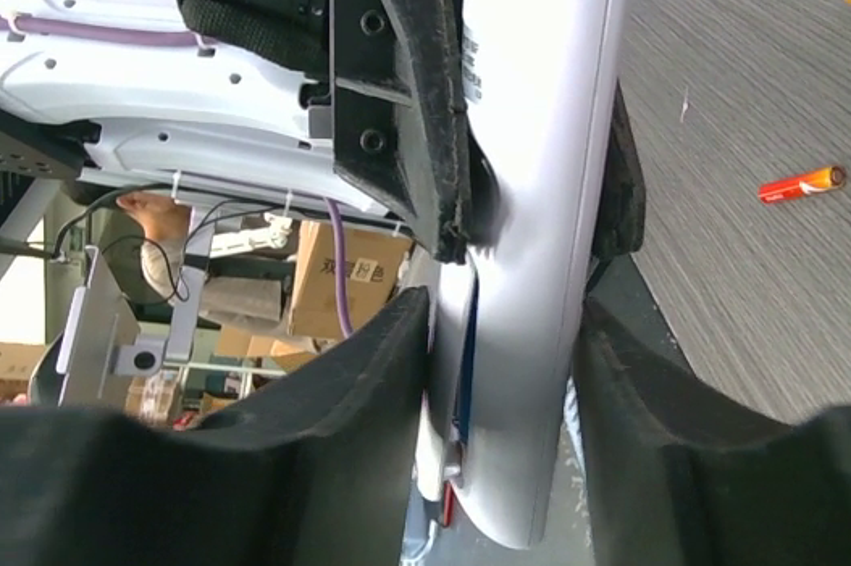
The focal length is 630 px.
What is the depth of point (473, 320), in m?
0.122
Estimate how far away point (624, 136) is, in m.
0.114
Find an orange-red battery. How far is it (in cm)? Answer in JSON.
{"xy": [829, 178], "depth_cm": 27.8}
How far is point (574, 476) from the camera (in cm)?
43.7
